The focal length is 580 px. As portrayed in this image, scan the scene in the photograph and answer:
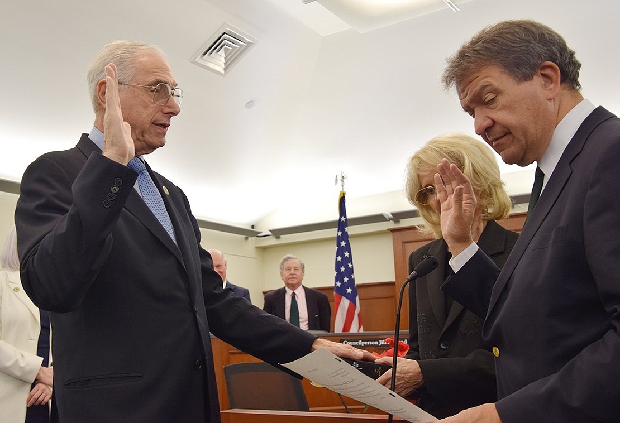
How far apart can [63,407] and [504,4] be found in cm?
603

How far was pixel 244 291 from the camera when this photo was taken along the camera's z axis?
22.3 ft

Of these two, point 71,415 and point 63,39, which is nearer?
point 71,415

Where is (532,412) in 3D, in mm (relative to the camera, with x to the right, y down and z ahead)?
(411, 372, 1070)

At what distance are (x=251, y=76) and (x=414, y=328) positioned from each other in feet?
17.7

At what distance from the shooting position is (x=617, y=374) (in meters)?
0.99

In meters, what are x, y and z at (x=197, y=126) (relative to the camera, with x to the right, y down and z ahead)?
(-1.44, -1.09, 7.43)

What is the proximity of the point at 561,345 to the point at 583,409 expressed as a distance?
6.0 inches

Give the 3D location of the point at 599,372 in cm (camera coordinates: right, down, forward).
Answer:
(50, 28, 101)

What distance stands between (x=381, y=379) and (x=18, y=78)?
535cm

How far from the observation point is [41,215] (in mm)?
1374

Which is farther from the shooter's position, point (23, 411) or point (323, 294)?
point (323, 294)

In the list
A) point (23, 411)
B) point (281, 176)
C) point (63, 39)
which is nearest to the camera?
point (23, 411)

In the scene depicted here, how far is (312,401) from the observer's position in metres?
4.03

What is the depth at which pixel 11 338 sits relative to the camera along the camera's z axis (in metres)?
3.44

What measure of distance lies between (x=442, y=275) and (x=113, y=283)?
46.6 inches

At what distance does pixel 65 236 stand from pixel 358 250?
8.55 meters

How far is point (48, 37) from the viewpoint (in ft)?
17.8

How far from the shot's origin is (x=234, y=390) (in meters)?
2.65

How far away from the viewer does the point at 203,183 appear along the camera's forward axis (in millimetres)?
8594

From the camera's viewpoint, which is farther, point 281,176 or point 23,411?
point 281,176

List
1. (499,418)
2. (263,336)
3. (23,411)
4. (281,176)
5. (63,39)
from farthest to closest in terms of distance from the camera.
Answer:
(281,176)
(63,39)
(23,411)
(263,336)
(499,418)

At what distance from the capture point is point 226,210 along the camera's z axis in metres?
9.59
